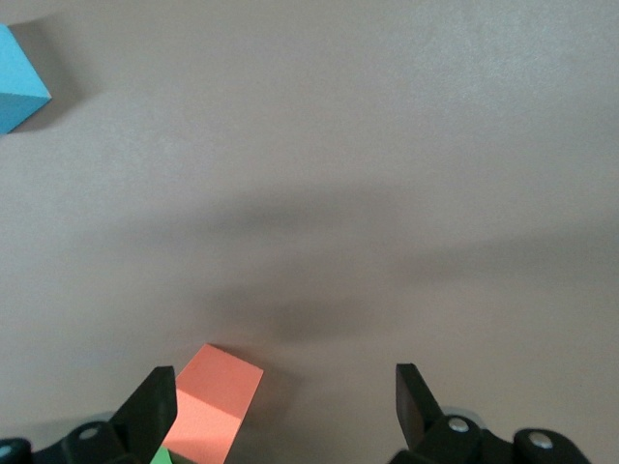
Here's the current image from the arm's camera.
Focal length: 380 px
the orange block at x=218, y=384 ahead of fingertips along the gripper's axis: 12.4 cm.
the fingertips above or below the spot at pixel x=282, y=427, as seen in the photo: Above.
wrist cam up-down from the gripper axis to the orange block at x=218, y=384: Down: 7.5 cm.
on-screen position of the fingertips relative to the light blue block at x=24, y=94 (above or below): Below.
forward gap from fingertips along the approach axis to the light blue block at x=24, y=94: 12.8 cm.
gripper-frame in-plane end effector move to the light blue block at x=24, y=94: Left: 19.8 cm, then up: 14.8 cm.
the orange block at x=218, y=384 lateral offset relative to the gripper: Left: 6.2 cm.
